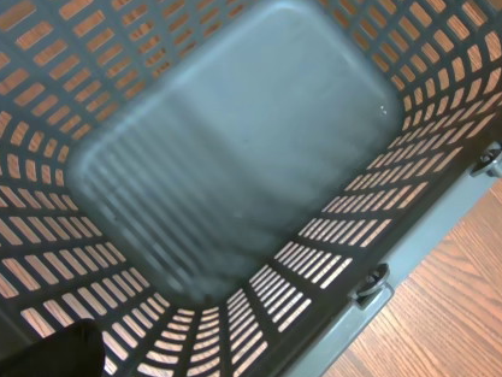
Which side would I find the basket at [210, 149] on relative to my fingers, left or right? Reply in plain English.
To line up with the basket, the gripper must shift left.
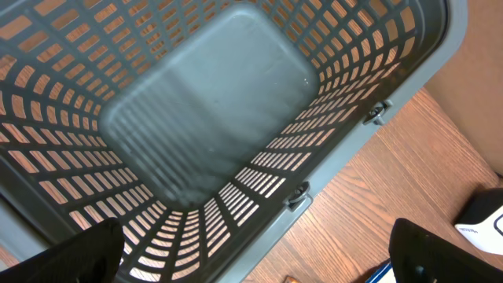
Which side would I find the basket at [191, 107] on relative to my fingers, left or right? Reply in plain English.
To line up with the basket, the gripper must shift left.
